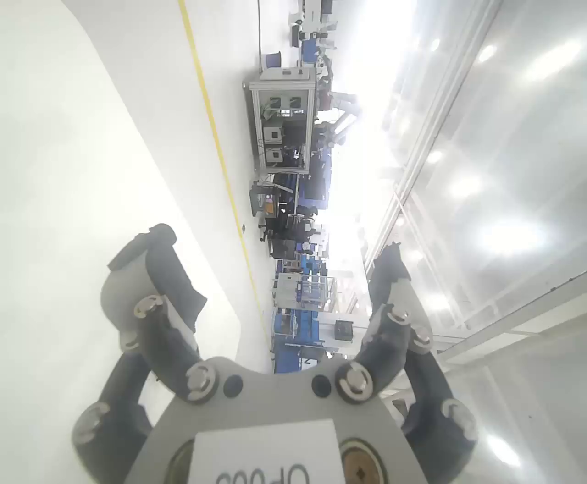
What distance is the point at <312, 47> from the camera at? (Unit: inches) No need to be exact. 163
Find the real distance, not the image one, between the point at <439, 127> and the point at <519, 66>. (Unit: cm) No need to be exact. 147
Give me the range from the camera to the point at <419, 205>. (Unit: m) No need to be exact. 5.57
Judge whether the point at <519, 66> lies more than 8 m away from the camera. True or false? false
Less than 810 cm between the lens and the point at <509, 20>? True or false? true
